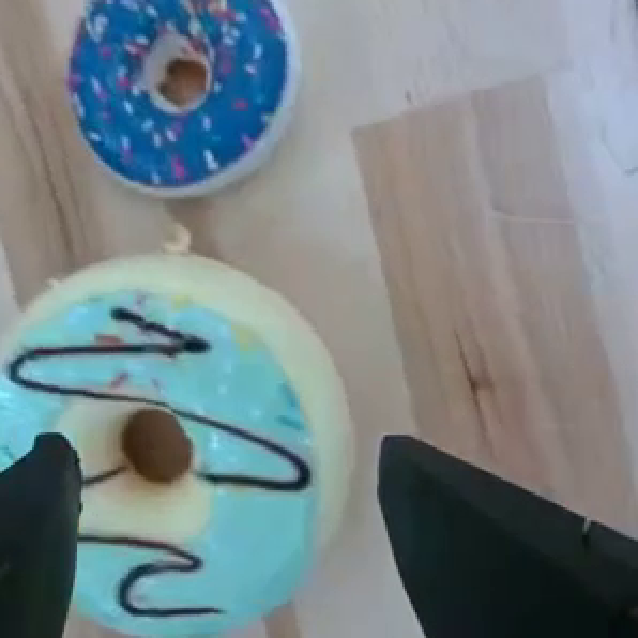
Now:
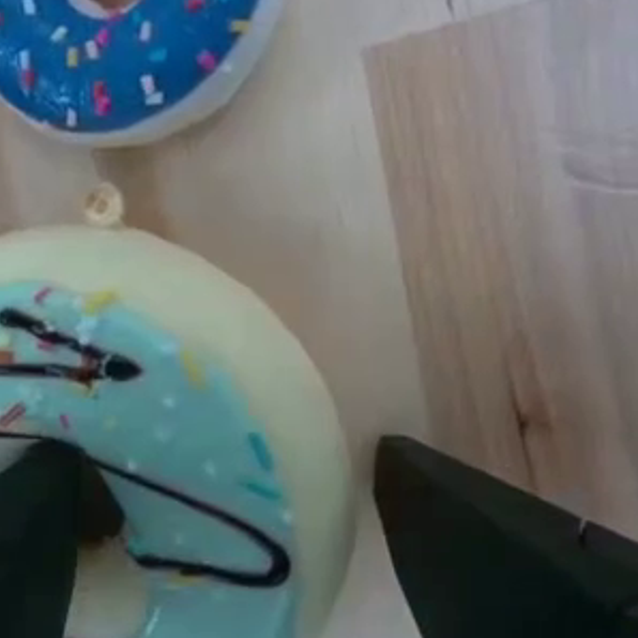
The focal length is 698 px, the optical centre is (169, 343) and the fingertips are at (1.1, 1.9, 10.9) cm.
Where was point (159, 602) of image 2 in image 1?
[219, 507]
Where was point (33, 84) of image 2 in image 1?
[130, 158]
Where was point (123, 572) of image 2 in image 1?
[193, 489]
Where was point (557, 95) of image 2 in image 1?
[482, 157]
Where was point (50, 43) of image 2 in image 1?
[141, 131]
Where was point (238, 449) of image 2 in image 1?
[274, 396]
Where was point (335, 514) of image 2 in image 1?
[340, 440]
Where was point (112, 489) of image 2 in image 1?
[186, 430]
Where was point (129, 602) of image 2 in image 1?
[198, 509]
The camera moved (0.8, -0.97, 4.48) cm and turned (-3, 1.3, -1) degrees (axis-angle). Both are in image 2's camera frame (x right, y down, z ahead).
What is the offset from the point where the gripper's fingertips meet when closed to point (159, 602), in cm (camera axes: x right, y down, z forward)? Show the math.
In image 1: (219, 507)
Lens distortion: small
With the camera's turn undone = (219, 507) rotated by (3, -1.3, 1) degrees = (200, 469)
Disparity in y = 469 − 602 = -133 px
Pixels from centre = 469 − 343 = 126 px
Depth = (focal length × move down − pixels from centre × move ahead) ÷ disparity = (698 × (-0.97) − 126 × 4.48) ÷ (-133) = (-677.06 − 564.48) ÷ (-133) = -1241.54 ÷ (-133) = 9.3 cm
Right of the camera = (x − centre x) × depth ÷ focal length = (159 − 169) × 9.3 ÷ 698 = -0.1 cm
Down from the camera = (y − centre y) × depth ÷ focal length = (602 − 343) × 9.3 ÷ 698 = 3.5 cm
Offset = (right, down, depth) − fingertips = (-0.1, 3.5, 9.3) − (1.1, 1.9, 10.9) = (-1.2, 1.6, -1.6) cm
Is that point where the fingertips would close? yes
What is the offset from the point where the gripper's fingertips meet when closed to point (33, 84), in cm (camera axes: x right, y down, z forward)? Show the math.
In image 1: (130, 158)
Lens distortion: small
With the camera's turn undone = (130, 158) rotated by (3, -1.3, 1) degrees = (117, 117)
Disparity in x = 117 − 33 = 84 px
Pixels from centre = 117 − 169 = -52 px
Depth = (focal length × move right − pixels from centre × move ahead) ÷ disparity = (698 × 0.8 − (-52) × 4.48) ÷ 84 = (558.4 − (-232.96)) ÷ 84 = 791.36 ÷ 84 = 9.4 cm
Right of the camera = (x − centre x) × depth ÷ focal length = (33 − 169) × 9.4 ÷ 698 = -1.8 cm
Down from the camera = (y − centre y) × depth ÷ focal length = (84 − 343) × 9.4 ÷ 698 = -3.5 cm
Offset = (right, down, depth) − fingertips = (-1.8, -3.5, 9.4) − (1.1, 1.9, 10.9) = (-2.9, -5.4, -1.5) cm
Is that point where the fingertips would close? no
